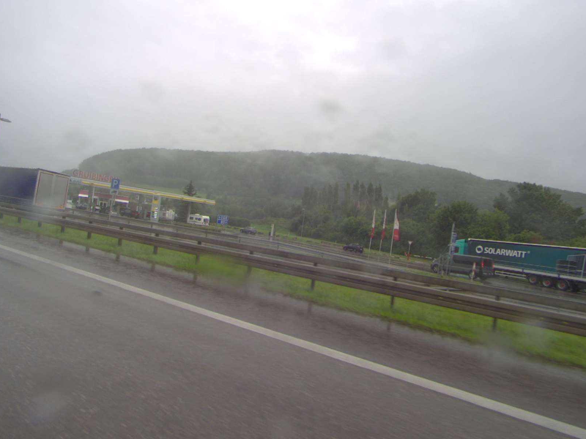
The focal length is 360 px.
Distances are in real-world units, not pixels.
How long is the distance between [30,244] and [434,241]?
7371 centimetres

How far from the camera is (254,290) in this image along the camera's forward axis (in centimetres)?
889

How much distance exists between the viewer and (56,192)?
3062 centimetres

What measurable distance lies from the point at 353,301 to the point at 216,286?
3190mm

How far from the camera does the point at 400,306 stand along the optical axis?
31.5 ft

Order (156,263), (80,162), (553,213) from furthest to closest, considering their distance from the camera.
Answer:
1. (553,213)
2. (80,162)
3. (156,263)

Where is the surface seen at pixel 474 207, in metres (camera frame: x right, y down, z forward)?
(38.80, -2.35, 78.50)

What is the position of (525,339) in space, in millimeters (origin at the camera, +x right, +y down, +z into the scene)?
(4494, 2241, 7033)

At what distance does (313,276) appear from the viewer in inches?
341

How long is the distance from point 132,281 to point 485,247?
42.5 meters

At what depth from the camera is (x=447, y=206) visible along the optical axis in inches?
3176

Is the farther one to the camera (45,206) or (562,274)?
(562,274)

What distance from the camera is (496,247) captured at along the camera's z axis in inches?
1585

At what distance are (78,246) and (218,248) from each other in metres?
6.12

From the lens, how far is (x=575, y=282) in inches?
1315

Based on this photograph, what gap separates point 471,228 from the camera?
245 feet

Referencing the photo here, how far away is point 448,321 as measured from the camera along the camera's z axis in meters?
7.75

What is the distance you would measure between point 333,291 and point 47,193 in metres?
29.6

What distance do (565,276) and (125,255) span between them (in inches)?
1500

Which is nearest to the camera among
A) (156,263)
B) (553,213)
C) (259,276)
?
(156,263)

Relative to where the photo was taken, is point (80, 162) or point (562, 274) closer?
point (80, 162)

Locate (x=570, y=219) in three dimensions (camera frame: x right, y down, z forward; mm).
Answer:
(60050, 125, 79551)

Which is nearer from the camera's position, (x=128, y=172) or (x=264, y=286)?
(x=264, y=286)
